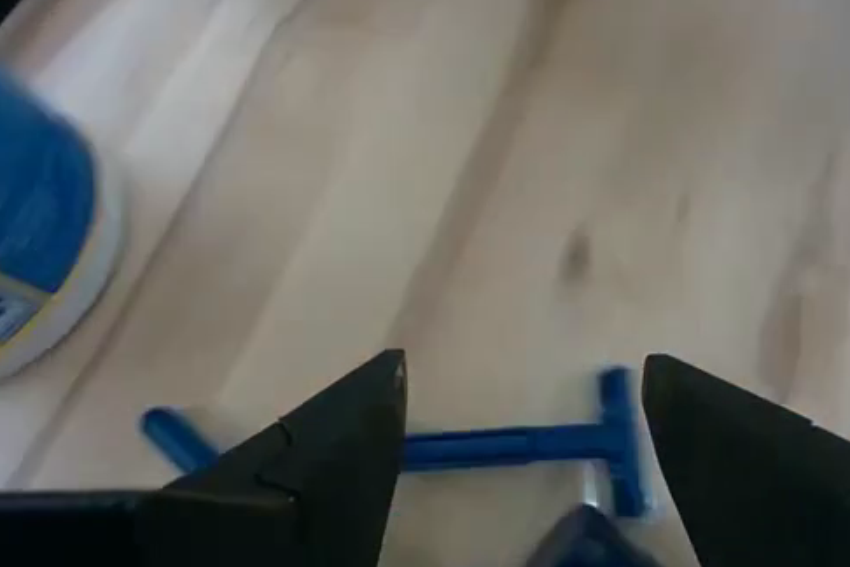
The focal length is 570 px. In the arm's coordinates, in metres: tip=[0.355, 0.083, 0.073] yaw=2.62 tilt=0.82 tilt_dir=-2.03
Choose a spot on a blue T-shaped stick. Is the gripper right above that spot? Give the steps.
Blue T-shaped stick: at (506, 443)
Spot straight below the gripper: (525, 433)
Offset right in the image ≈ -0.005 m
Offset up in the image ≈ -0.003 m
Image right, in the arm's axes = (cos(yaw), sin(yaw)) = (cos(2.62), sin(2.62)) = (-0.867, 0.498)
Image up, in the arm's axes = (-sin(yaw), cos(yaw)) = (-0.498, -0.867)
Move = offset right × image right + offset up × image up = -0.005 × (-0.867, 0.498) + (-0.003) × (-0.498, -0.867) = (0.006, 0.000) m
Target = tip + move = (0.355, 0.083) + (0.006, 0.000) = (0.361, 0.083) m
Length of the move = √(0.006² + 0.000²) = 0.006 m
Lined up (within 0.02 m)? 0.006 < 0.02, so yes
